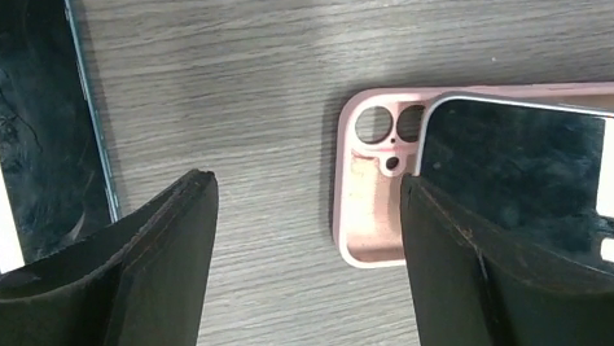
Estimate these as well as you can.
The left/right gap between the gripper fingers and the pink case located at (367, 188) measures 2.4 cm to the right.
Distance from the fingertips to the phone located at (4, 156): 10.0 cm.
From the look of it, the pink case is 20.9 cm from the camera.
